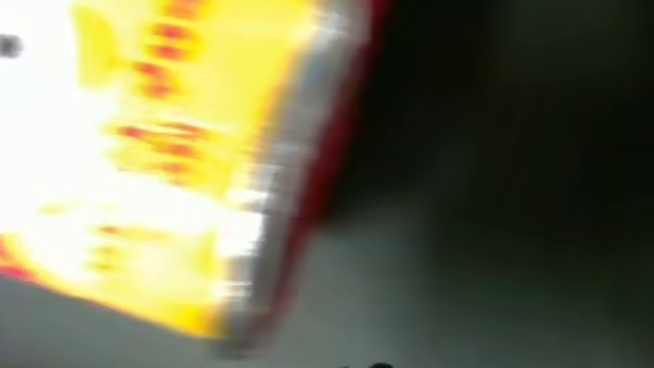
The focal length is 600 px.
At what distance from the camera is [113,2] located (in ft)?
0.215

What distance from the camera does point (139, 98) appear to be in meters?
0.065

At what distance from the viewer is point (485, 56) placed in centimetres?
12.9

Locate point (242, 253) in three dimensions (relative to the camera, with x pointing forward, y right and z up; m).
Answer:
(0.068, -0.009, -0.008)

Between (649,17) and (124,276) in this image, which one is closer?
(124,276)

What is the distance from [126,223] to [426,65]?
3.21 inches

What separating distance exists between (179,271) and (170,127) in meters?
0.017

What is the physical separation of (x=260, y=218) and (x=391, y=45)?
76 millimetres

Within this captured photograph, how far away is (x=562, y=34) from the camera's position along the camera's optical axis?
0.127 metres

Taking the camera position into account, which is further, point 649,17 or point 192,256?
point 649,17

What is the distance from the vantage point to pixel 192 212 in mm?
67

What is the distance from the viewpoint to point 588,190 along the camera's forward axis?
13.0 centimetres

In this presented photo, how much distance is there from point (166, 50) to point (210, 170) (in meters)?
0.014

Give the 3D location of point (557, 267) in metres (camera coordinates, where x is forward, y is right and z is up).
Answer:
(0.132, 0.052, -0.019)

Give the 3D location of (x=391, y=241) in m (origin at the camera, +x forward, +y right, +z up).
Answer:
(0.135, 0.015, -0.013)

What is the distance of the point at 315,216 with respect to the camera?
0.445 ft

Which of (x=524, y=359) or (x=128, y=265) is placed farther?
(x=524, y=359)

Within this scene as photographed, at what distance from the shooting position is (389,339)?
0.450 feet

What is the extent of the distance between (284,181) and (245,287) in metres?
0.014

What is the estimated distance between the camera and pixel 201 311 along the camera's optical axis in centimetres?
7.4
